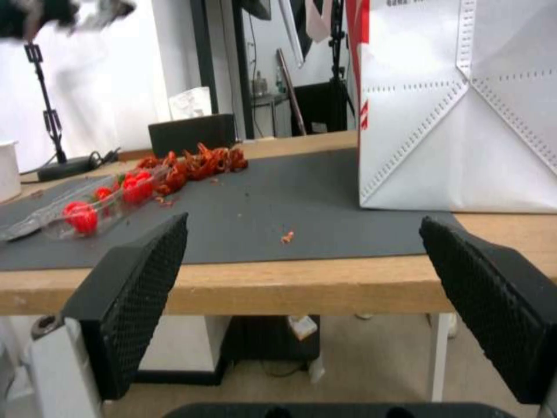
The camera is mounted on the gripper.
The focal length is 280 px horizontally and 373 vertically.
Give me the depth of the mat near column 272, row 215. (Unit: inches)
=> 13.2in.
Tell me how far into the scene the surface at column 29, row 116 sits, measured from the camera. (Unit: inches)
=> 38.1in.
In this picture, how far from the camera is the surface at column 57, row 295 (inches)?
=> 10.1in.
How far is the surface at column 277, row 57 from me, looking through this camera (inches)?
=> 105.4in.
Give an estimate of the distance between the mat near column 272, row 215 and the surface at column 57, row 295. (Unit: inches)
=> 8.6in.
The surface at column 127, row 130 vs the surface at column 272, row 394, which is nearer the lens?
=> The surface at column 127, row 130.
